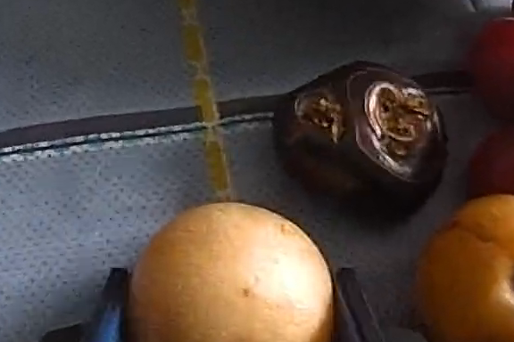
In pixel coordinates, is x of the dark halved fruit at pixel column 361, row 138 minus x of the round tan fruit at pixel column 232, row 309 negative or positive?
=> Positive
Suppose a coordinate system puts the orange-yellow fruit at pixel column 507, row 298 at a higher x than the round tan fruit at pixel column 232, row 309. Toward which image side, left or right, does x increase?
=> Right
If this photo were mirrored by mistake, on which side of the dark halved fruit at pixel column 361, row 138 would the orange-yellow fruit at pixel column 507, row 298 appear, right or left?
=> Left
